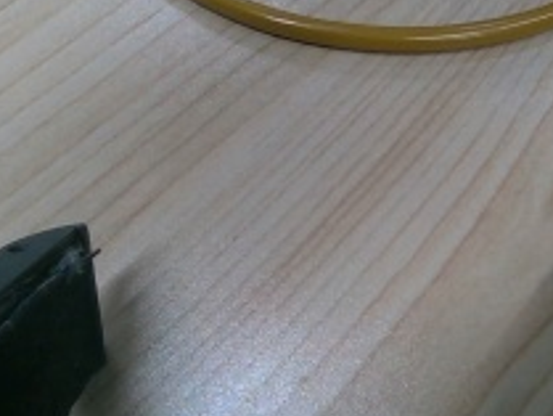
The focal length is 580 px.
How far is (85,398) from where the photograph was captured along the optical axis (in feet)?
0.31

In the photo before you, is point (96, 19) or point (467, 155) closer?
point (467, 155)

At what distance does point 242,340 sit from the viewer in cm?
9.7

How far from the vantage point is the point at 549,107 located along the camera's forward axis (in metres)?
0.11

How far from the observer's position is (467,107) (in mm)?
115

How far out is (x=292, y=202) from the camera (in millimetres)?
108

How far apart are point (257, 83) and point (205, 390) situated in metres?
0.06

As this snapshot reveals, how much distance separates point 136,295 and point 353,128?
0.171ft

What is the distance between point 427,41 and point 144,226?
0.07 m

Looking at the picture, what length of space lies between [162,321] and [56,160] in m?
0.04

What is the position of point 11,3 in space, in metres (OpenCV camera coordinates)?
(-0.061, -0.047, 0.137)

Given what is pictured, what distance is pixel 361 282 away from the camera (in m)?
0.10

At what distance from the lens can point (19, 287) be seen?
0.231 ft

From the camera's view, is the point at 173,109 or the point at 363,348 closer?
the point at 363,348

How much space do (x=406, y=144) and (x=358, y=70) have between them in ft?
0.07

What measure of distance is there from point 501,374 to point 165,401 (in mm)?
55

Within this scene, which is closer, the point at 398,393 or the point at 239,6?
the point at 398,393

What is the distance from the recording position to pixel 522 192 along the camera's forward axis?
0.346ft

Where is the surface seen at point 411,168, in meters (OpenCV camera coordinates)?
(0.026, -0.008, 0.110)

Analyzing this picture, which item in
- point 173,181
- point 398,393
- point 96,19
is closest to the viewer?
point 398,393

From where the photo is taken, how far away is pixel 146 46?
0.13m

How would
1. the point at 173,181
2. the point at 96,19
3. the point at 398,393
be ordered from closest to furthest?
the point at 398,393 → the point at 173,181 → the point at 96,19

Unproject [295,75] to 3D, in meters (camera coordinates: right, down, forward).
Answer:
(0.004, -0.028, 0.122)
